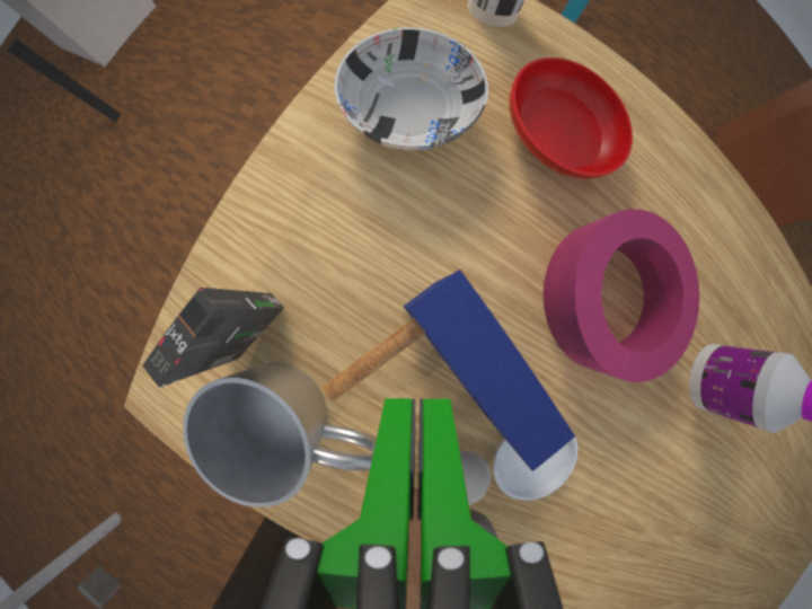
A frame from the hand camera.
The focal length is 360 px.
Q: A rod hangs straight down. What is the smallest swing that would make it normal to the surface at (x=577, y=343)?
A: 90°
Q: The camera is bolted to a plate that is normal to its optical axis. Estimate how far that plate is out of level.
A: 2°
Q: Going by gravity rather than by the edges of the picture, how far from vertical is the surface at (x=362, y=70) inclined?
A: 36°
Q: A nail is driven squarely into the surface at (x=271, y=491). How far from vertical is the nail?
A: 88°
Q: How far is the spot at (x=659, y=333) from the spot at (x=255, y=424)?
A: 30 cm
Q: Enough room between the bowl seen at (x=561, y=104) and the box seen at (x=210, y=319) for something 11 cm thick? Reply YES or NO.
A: YES
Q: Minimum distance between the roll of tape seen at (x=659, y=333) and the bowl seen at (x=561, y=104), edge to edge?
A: 3 cm
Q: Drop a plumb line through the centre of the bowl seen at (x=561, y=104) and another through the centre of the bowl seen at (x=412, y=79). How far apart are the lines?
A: 12 cm
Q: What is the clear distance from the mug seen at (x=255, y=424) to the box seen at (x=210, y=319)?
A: 1 cm
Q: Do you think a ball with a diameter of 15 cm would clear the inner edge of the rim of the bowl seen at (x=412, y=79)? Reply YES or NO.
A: NO
